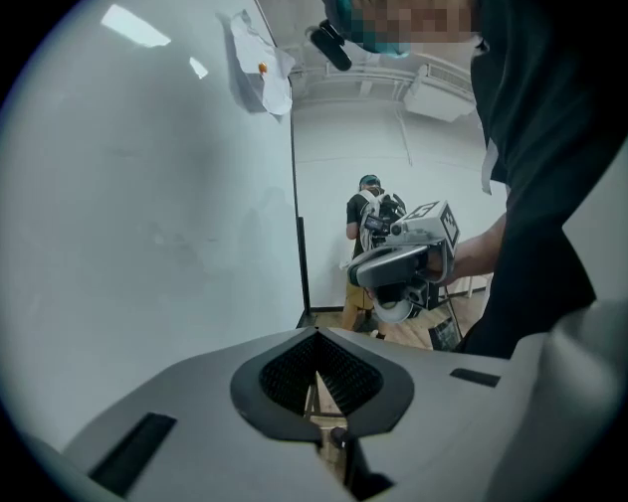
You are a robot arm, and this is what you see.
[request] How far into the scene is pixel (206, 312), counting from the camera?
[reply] I'd estimate 0.12 m.
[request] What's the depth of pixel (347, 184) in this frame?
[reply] Roughly 1.81 m.
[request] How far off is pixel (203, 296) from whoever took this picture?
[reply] 0.12 m from the camera.
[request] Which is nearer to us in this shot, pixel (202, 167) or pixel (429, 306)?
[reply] Pixel (202, 167).
